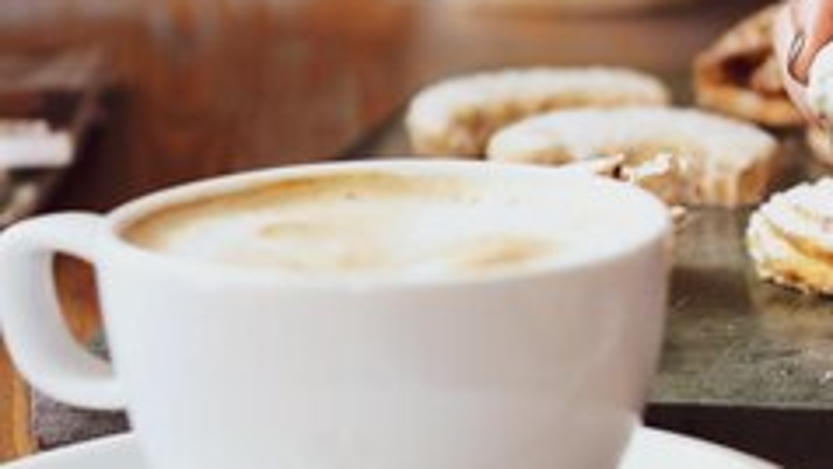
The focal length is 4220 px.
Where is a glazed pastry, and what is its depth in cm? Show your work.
Location: (652, 138)
Edges: (498, 131), (778, 162)
Apparent span = sqrt((778 - 498)^2 + (162 - 131)^2) = 282 px
Physical span: about 6.8 cm
Depth = focal length * physical span / apparent span = 4220 * 6.8 / 282 = 101.8 cm
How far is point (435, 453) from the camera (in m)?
0.70
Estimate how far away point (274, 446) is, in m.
0.70
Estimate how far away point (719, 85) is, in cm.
111.7
